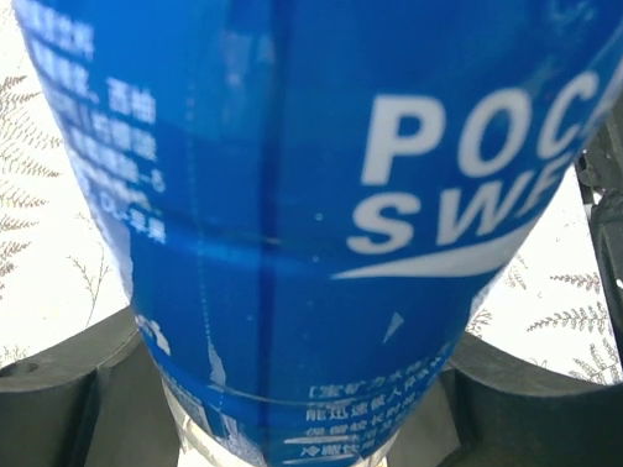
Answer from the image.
Report the depth value at the surface at [611, 347]. In cm, please. Reply in plain English.
It's 21.8 centimeters away.
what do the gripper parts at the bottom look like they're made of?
dark plastic or rubber
I'm trying to figure out if the surface at [120, 240] or the surface at [514, 308] is closer to the camera. Which? Reply in plain English.
It looks like the surface at [120, 240] is nearer.
Is the point located at [309, 168] more distant from the camera than 2 centimeters?
yes
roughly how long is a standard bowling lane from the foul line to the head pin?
it's 60 feet, or about 18.3 metres.
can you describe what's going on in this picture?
a blue bottle with white lettering fills most of the view, seen very close up. dark gripper parts show at the bottom on both sides of it. behind it there's a white surface with a fern-like leaf pattern, and something black at the right edge.
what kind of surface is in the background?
it's a white surface printed with a fern-like leaf pattern.
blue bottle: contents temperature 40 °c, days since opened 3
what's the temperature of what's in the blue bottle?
the contents of the blue bottle are at 40 °c.
